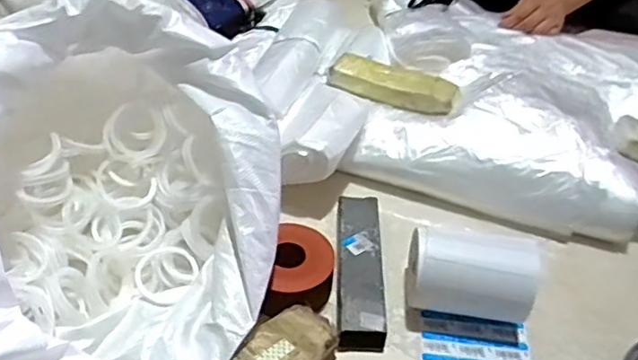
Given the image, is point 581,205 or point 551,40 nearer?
point 581,205

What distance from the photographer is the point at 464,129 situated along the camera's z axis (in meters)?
0.734

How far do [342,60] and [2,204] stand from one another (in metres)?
0.473

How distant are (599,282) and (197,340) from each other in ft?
1.492

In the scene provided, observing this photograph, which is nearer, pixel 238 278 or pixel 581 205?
pixel 238 278

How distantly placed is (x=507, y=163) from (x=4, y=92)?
1.805 ft

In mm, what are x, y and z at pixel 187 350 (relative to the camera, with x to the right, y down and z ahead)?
(-119, 153, 511)

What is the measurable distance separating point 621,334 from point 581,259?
4.45 inches

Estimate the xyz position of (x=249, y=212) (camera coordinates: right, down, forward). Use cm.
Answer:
(-6.6, 3.1, 55.0)

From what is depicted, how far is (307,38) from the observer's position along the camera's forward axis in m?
0.898

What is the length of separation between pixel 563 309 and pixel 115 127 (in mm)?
520

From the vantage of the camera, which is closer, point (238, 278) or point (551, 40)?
point (238, 278)

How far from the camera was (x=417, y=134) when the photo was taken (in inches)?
29.66

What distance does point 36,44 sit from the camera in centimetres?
54.1

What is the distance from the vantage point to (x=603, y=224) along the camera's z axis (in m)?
0.707

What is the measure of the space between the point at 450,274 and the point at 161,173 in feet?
1.067

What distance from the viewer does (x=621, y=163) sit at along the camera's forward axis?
0.729m

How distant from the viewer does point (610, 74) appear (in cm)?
89.2

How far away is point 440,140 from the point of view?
2.418ft

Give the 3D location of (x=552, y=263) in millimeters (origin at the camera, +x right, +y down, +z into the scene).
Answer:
(269, 97, 688)

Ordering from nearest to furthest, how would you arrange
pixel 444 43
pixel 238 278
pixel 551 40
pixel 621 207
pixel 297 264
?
pixel 238 278 → pixel 297 264 → pixel 621 207 → pixel 444 43 → pixel 551 40

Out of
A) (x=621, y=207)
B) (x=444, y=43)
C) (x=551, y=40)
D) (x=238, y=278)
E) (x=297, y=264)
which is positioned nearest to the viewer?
(x=238, y=278)

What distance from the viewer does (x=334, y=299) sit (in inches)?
24.67
